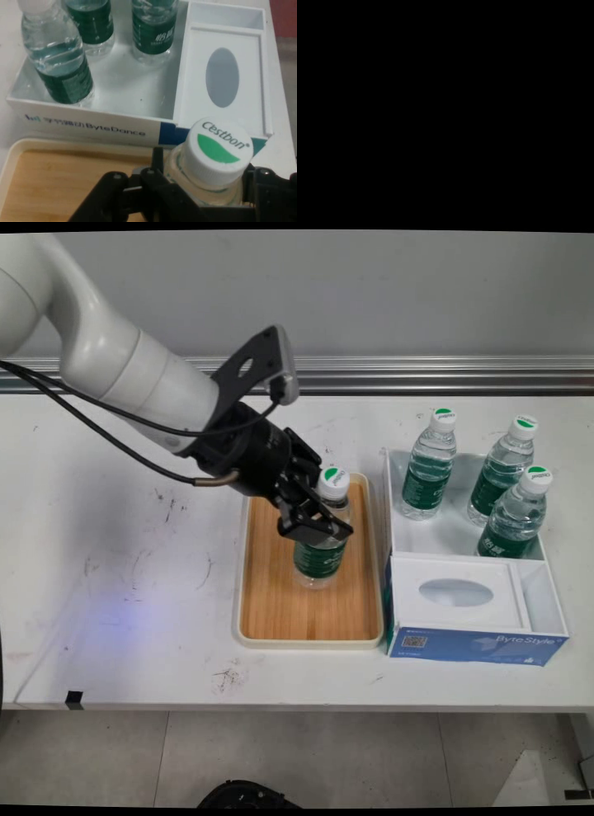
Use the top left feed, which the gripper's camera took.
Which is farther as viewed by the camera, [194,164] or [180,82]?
[180,82]

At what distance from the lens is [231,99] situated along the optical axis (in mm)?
331

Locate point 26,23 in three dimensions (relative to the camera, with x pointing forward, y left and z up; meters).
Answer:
(0.267, 0.116, 0.082)

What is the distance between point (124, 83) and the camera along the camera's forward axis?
16.84 inches

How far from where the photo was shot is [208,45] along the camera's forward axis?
1.211 ft

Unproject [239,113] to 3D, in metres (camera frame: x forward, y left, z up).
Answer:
(0.322, -0.104, -0.003)

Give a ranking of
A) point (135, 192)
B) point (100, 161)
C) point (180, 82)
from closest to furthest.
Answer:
point (135, 192), point (180, 82), point (100, 161)

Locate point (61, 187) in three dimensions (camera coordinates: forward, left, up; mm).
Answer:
(351, 108, -97)

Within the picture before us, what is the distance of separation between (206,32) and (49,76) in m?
0.211

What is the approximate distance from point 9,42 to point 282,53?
45.59 inches

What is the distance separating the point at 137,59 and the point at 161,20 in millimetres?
100

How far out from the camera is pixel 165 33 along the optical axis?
0.380 m

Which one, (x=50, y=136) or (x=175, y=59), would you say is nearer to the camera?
(x=50, y=136)

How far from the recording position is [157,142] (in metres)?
0.364

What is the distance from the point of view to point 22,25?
0.896ft

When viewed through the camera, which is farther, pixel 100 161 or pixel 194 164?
pixel 100 161

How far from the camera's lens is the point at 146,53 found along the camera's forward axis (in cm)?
41.7

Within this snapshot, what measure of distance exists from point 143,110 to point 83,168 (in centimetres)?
11.6

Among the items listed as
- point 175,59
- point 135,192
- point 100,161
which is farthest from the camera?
point 175,59

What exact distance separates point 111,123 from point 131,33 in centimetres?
19.8

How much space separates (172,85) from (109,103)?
0.098m

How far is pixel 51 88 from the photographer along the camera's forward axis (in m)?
0.345

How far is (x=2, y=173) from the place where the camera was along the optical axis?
34.5 centimetres
